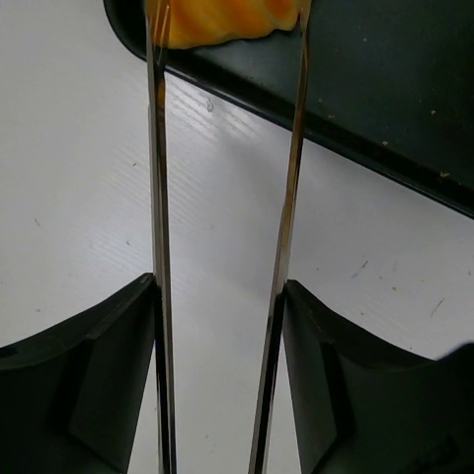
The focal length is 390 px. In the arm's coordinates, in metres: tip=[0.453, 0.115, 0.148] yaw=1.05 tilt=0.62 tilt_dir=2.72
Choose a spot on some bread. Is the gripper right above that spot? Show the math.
Bread: at (199, 22)
Where the gripper would land: (239, 215)
Gap right in the picture ~ -0.021 m
Gap up in the picture ~ 0.116 m
Picture right, in the arm's axes = (cos(yaw), sin(yaw)) = (cos(1.05), sin(1.05)) = (0.498, 0.867)
Picture up, in the arm's axes = (-sin(yaw), cos(yaw)) = (-0.867, 0.498)
Move = gap right * picture right + gap up * picture up = -0.021 * (0.498, 0.867) + 0.116 * (-0.867, 0.498) = (-0.111, 0.040) m
New position = tip + move = (0.453, 0.115) + (-0.111, 0.040) = (0.342, 0.155) m
Distance to move = sqrt((-0.111)**2 + 0.040**2) = 0.118 m
Lined up (within 0.02 m)? 0.118 >= 0.02, so no
